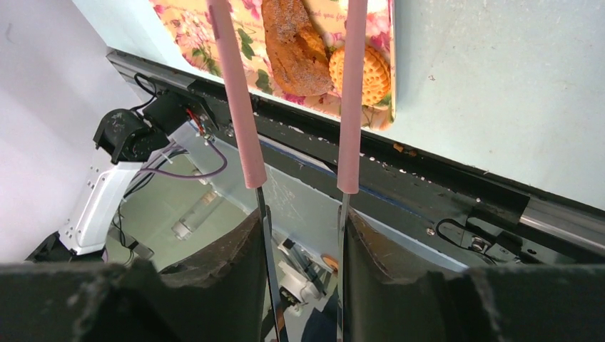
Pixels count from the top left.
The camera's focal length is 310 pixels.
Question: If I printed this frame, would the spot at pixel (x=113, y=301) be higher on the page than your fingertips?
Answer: No.

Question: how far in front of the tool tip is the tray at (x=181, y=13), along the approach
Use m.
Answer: Roughly 0.268 metres.

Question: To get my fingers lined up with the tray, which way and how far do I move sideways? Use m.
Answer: 0.136 metres left, roughly.

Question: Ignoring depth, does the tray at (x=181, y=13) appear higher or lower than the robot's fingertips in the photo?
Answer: The tray at (x=181, y=13) is higher in the photo.

